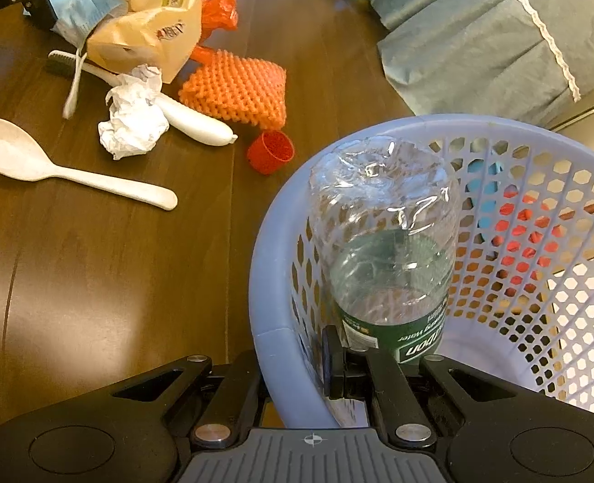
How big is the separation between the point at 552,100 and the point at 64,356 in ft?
2.982

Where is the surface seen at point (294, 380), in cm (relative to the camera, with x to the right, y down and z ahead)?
(-0.1, 3.5, 8.2)

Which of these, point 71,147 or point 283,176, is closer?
point 71,147

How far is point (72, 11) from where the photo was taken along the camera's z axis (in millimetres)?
164

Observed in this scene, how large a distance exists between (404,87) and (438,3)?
25.5cm

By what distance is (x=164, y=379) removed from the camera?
0.074m

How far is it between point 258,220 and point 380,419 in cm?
21.1

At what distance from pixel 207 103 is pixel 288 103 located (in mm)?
124

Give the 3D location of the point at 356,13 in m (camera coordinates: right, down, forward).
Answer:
(0.154, -0.617, 0.771)

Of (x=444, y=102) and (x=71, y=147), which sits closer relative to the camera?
(x=71, y=147)

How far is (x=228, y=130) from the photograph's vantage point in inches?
10.16

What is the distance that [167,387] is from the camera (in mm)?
73

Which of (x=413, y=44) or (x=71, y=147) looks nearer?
(x=71, y=147)

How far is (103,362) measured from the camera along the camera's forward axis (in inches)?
5.90

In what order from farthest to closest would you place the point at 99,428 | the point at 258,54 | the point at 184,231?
the point at 258,54, the point at 184,231, the point at 99,428

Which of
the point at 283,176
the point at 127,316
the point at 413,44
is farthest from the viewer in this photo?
the point at 413,44

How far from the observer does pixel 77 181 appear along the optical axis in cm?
17.3

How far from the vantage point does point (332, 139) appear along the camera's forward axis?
38.6 centimetres

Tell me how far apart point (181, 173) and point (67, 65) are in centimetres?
12.7

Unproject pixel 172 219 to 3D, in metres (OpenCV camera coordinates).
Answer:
(-0.080, -0.015, 0.211)

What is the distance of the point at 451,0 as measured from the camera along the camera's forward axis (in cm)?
59.4

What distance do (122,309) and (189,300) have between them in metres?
0.043

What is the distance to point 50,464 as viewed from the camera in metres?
0.038
